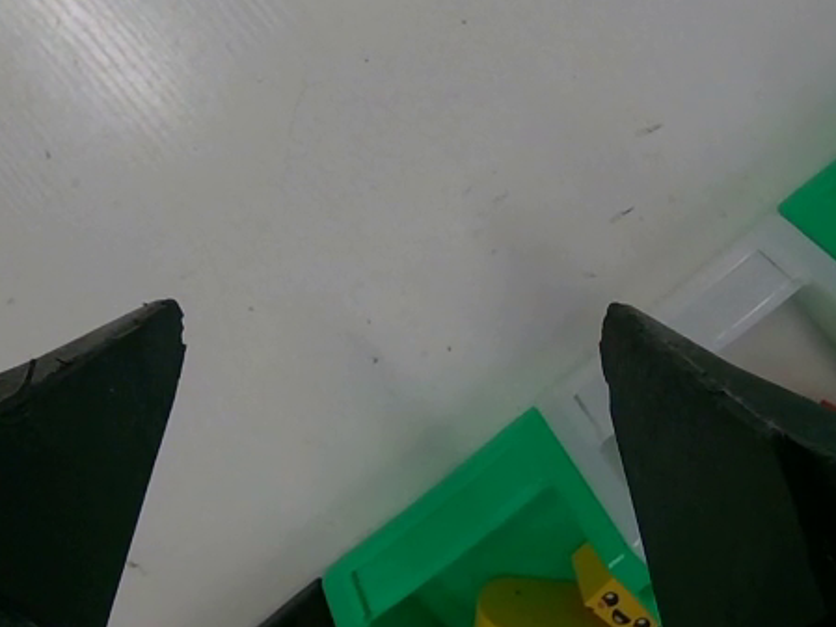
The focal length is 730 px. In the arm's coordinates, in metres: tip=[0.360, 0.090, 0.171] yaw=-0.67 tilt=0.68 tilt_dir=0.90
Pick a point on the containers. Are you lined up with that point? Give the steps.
Containers: pixel (438, 553)
Where the gripper would land, going straight down: (409, 199)
Error right in the picture ≈ 0.013 m
Error up in the picture ≈ -0.137 m
Picture right, in the arm's axes = (cos(yaw), sin(yaw)) = (cos(-0.67), sin(-0.67)) = (0.784, -0.621)
Picture up, in the arm's axes = (-sin(yaw), cos(yaw)) = (0.621, 0.784)
Move = error right · picture right + error up · picture up = 0.013 · (0.784, -0.621) + (-0.137) · (0.621, 0.784) = (-0.075, -0.115) m
Goal = tip + move = (0.360, 0.090) + (-0.075, -0.115) = (0.285, -0.025) m
Length of the move = √((-0.075)² + (-0.115)²) = 0.137 m
Lined up (within 0.02 m)? 0.137 ≥ 0.02, so no
